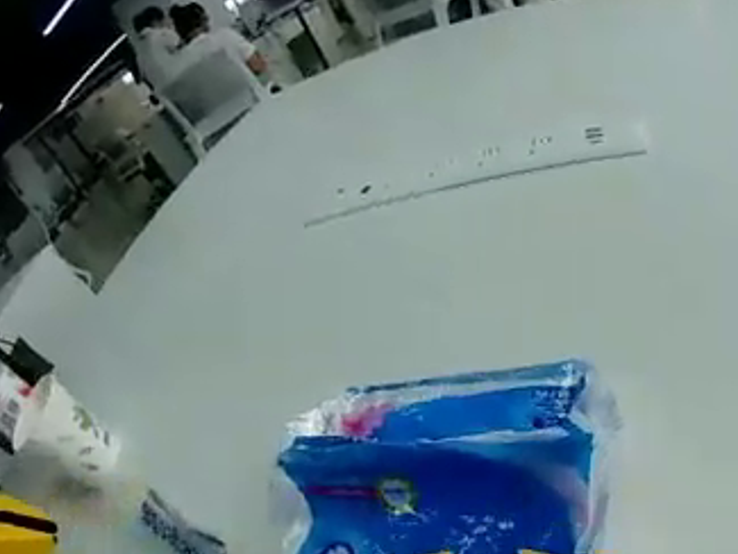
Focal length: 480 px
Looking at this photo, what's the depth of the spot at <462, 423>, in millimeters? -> About 191 millimeters.
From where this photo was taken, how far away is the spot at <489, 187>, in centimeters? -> About 34.3 centimeters.
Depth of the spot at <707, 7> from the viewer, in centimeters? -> About 46.9 centimeters.
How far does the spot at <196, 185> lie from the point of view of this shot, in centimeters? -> About 79.4 centimeters.
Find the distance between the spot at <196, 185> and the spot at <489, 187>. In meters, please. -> About 0.605 meters.
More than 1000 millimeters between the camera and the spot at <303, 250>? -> No.
